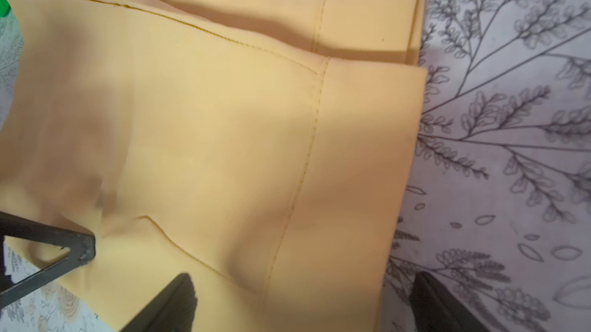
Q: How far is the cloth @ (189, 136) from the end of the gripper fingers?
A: around 0.091 metres
